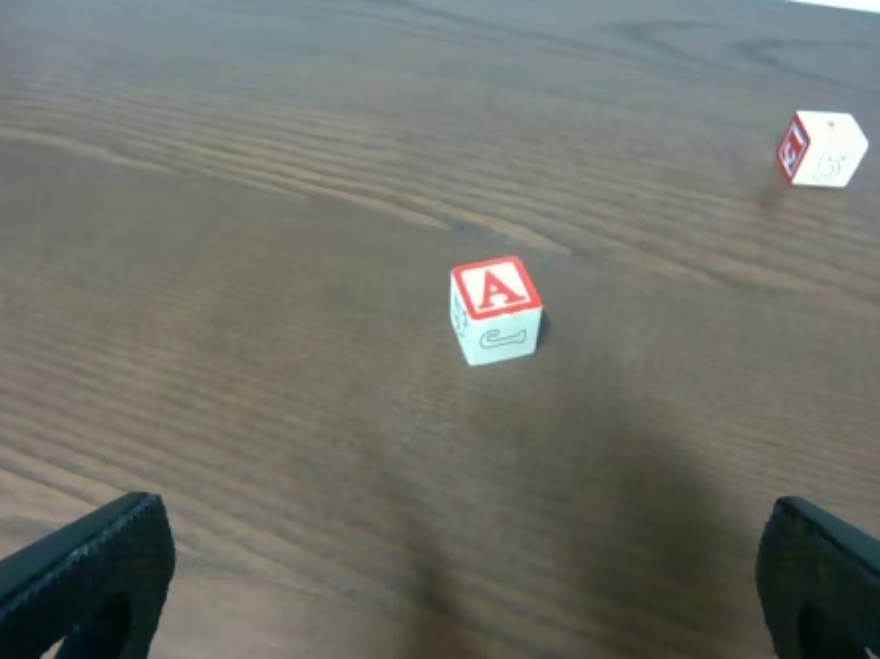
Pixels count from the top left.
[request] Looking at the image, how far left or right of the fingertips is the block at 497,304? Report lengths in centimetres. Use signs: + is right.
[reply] 1.5
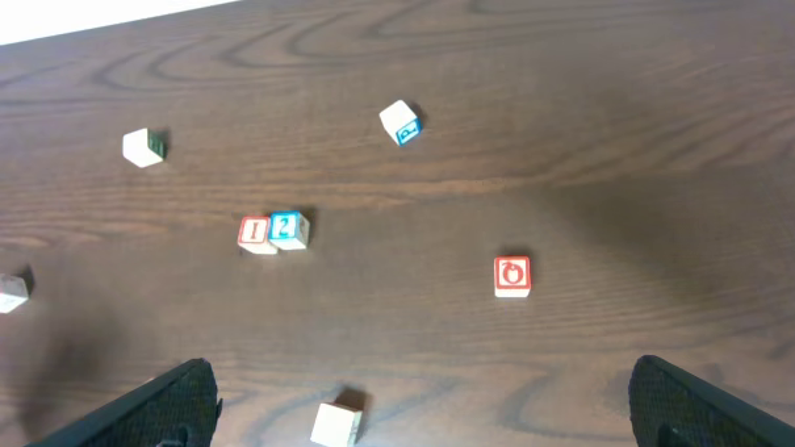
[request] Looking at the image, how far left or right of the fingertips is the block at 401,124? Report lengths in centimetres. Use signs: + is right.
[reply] -1.9
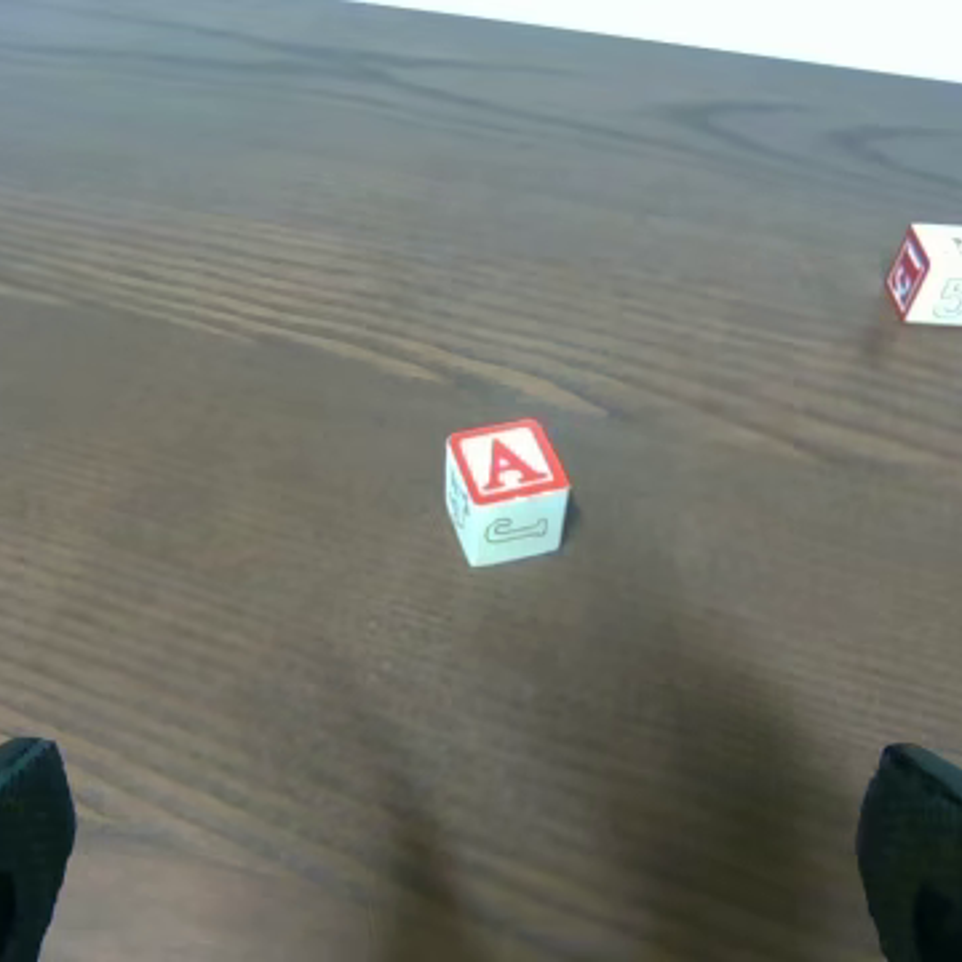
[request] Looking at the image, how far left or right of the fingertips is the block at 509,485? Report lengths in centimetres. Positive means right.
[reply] 1.5
